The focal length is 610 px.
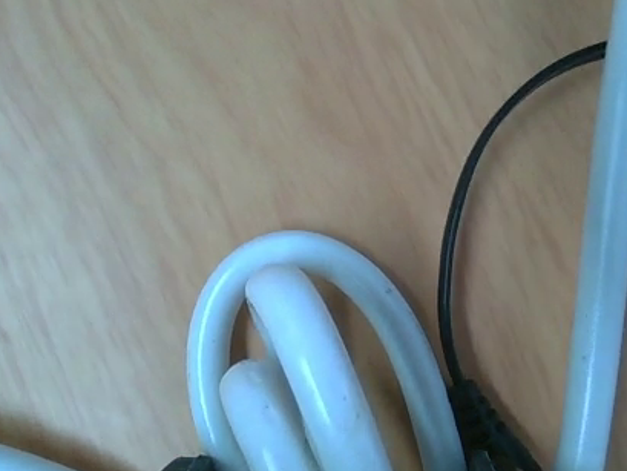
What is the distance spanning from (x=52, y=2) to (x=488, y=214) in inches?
3.21

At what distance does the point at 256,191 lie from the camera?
0.336 ft

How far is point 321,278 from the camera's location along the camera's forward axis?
0.101 meters

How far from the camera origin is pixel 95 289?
0.337ft

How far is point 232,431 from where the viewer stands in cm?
8.7

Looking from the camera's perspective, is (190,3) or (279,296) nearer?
(279,296)

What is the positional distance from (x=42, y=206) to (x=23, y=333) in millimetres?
22

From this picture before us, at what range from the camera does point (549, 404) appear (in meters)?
0.099

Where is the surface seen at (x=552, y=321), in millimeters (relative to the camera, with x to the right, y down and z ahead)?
(41, 15, 100)

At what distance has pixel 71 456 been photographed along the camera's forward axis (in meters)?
0.102

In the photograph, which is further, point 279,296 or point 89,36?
point 89,36

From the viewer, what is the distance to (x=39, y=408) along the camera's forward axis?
10.2 cm

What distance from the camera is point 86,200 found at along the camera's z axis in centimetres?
10.3

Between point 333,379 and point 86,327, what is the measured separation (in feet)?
0.158

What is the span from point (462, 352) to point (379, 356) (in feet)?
0.047

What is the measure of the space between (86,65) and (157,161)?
2.0 cm

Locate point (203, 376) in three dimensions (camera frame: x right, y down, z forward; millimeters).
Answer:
(-17, 22, 95)

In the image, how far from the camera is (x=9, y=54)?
0.344 ft

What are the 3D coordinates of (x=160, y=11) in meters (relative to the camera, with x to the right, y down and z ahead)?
(-0.026, -0.037, 0.104)
